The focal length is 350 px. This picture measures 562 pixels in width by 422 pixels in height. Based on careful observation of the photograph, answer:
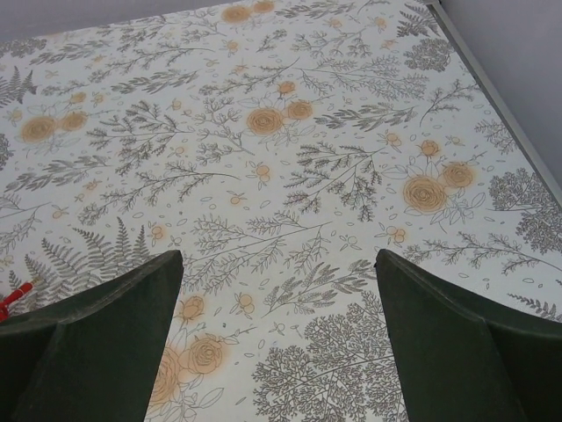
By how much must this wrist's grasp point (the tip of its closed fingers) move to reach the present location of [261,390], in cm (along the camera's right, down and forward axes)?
(-1.4, 11.2, 10.6)

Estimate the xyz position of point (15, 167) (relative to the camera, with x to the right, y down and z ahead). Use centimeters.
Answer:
(-28.8, -5.1, 36.9)

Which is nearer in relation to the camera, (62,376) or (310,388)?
(62,376)

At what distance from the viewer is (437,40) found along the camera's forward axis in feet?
1.391

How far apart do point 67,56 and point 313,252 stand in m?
0.423

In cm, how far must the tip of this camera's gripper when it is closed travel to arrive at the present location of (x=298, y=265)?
15.3

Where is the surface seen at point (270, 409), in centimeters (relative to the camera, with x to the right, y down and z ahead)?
(-0.8, 14.2, 25.0)

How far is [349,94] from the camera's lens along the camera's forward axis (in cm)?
39.0

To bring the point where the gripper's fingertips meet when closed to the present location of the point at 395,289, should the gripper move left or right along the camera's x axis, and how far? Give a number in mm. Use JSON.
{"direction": "right", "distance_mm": 43}

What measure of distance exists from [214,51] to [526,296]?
16.84 inches

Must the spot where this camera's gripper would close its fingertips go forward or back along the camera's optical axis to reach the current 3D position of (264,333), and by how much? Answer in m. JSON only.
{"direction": "forward", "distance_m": 0.125}

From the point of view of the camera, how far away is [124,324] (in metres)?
0.095

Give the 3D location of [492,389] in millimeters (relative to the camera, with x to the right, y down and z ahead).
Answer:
(41, 34, 67)

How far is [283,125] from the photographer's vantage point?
375 millimetres

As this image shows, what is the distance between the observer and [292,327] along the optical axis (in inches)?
10.86

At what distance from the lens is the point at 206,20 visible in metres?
0.471

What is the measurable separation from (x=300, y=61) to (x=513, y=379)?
0.419 m

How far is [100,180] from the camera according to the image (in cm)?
35.4

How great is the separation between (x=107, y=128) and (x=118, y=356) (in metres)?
0.359

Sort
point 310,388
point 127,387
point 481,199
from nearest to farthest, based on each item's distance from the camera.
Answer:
point 127,387 → point 310,388 → point 481,199

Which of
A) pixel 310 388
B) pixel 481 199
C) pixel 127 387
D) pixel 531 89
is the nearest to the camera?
pixel 127 387

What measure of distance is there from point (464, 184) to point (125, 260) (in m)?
0.325

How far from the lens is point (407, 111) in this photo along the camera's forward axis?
1.227 ft

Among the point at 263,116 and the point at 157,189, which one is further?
the point at 263,116

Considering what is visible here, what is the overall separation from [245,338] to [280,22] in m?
0.402

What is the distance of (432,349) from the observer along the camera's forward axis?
3.67 inches
